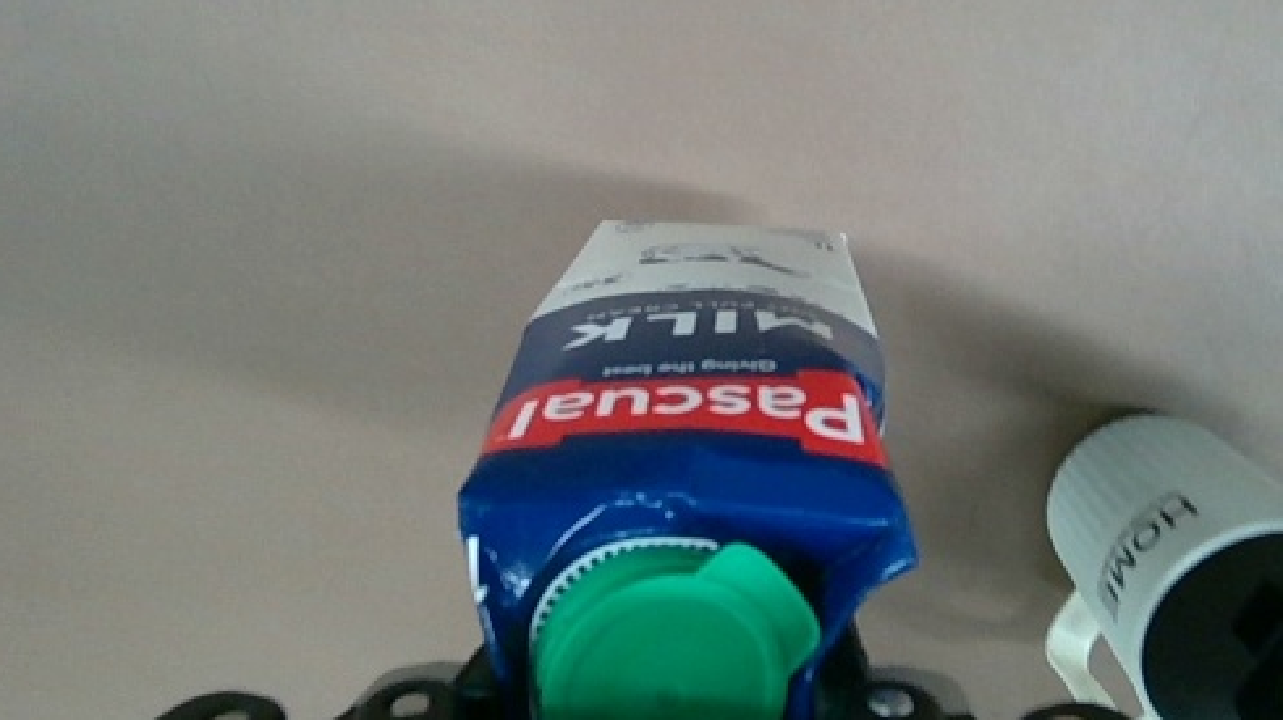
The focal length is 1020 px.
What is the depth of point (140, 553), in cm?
37.8
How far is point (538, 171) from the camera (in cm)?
34.8
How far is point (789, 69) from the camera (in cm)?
34.2
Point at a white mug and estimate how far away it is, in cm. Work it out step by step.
Position in the image: (1174, 530)
Endpoints: (1137, 689), (1282, 491)
Size in pixels = sqrt((1282 - 1137)^2 + (689 - 491)^2) = 245 px
Physical size: about 7.5 cm
Distance from the camera = focal length * physical size / size in pixels = 1020 * 7.5 / 245 = 31.2 cm
